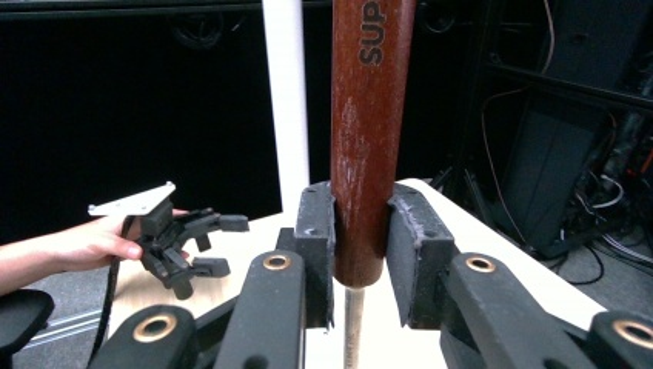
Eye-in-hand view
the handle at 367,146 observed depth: 79 mm.
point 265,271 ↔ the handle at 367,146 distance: 36 mm.
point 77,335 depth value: 1131 mm.
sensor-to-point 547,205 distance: 1249 mm.
